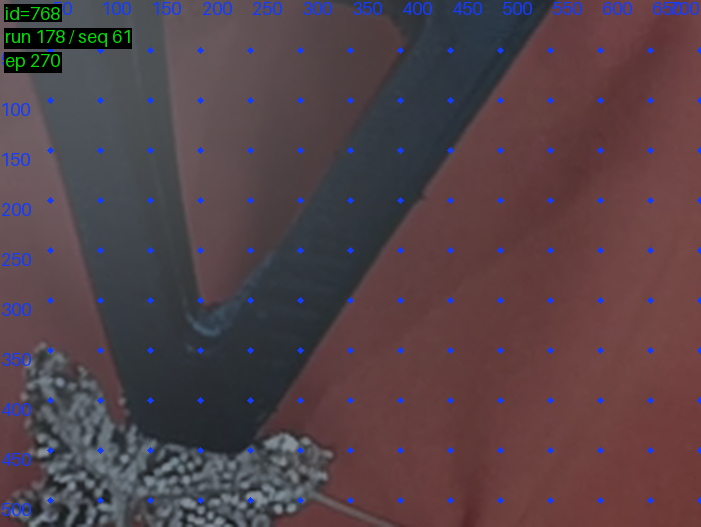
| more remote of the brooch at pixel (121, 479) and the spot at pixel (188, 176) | the spot at pixel (188, 176) |
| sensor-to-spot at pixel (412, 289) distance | 0.15 m |
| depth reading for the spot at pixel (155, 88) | 0.11 m |
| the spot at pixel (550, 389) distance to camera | 0.14 m |
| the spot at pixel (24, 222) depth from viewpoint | 0.16 m |
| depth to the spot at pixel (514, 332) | 0.14 m |
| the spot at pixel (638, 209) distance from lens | 0.15 m |
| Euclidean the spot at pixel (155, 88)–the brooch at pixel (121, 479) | 0.05 m |
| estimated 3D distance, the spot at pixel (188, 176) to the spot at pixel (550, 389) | 0.08 m |
